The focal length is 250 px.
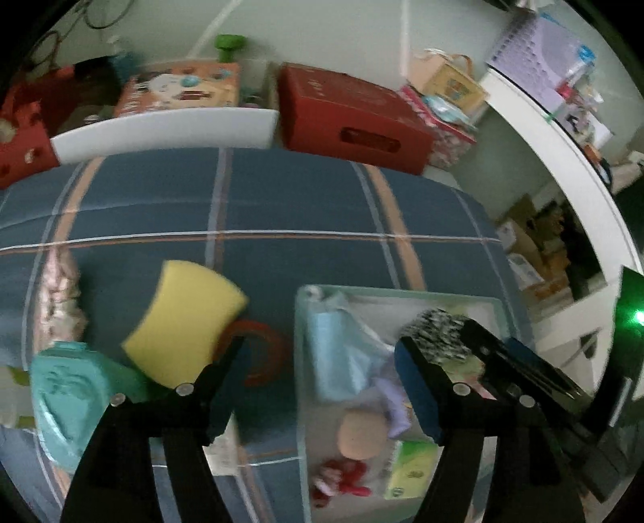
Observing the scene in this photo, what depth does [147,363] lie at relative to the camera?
0.470ft

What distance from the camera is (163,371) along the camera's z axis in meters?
0.146

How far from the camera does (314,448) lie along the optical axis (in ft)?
0.578

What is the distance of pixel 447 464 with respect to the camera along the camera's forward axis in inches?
1.78

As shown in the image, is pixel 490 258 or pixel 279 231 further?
pixel 490 258

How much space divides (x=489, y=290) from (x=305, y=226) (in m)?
0.311

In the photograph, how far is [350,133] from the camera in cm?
42.2

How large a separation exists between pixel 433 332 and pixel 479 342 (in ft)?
0.307

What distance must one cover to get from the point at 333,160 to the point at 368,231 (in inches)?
5.54

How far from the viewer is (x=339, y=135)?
0.418 meters

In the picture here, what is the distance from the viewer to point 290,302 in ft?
0.762

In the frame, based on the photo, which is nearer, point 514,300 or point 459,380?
point 459,380

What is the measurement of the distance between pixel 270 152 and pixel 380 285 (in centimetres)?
24.0

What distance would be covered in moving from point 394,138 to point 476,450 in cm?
54.6

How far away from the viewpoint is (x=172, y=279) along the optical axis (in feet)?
0.573

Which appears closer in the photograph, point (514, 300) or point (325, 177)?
point (325, 177)

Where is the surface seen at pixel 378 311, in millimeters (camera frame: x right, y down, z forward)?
(61, 36, 252)

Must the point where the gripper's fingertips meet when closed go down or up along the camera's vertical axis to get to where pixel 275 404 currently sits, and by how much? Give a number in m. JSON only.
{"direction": "down", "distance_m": 0.073}

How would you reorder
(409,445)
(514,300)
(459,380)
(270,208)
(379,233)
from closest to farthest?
1. (409,445)
2. (459,380)
3. (270,208)
4. (379,233)
5. (514,300)

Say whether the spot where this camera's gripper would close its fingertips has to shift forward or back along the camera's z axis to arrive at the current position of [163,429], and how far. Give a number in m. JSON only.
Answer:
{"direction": "back", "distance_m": 0.076}

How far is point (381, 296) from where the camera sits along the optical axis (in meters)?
0.246

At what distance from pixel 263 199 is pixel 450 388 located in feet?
0.875

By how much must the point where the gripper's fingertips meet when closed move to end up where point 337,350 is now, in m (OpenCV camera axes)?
(0.014, 0.024, 0.062)

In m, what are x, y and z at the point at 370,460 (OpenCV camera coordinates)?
(0.048, 0.174, 0.184)

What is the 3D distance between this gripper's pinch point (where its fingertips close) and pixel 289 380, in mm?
93

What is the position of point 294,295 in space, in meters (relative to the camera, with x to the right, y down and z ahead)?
(-0.025, 0.017, 0.237)

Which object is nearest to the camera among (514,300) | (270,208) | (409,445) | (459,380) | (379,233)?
(409,445)
